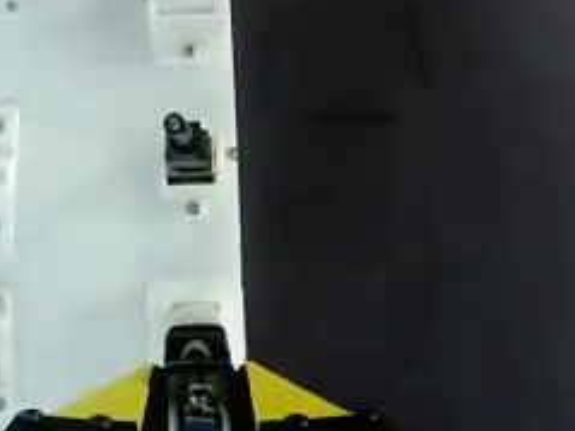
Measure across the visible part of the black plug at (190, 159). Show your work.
Actual span ≈ 2.1 cm
Edges: (190, 121), (190, 184)
Apparent span = 184 - 121 = 63 px
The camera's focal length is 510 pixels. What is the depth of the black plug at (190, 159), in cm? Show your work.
Distance from the camera = focal length · actual span / apparent span = 510 · 2.1 / 63 = 17.0 cm
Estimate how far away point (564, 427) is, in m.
0.18
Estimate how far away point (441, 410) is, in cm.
18.6
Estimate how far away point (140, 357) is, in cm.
18.1
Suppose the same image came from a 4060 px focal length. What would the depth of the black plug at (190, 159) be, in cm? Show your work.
Distance from the camera = focal length · actual span / apparent span = 4060 · 2.1 / 63 = 135.3 cm
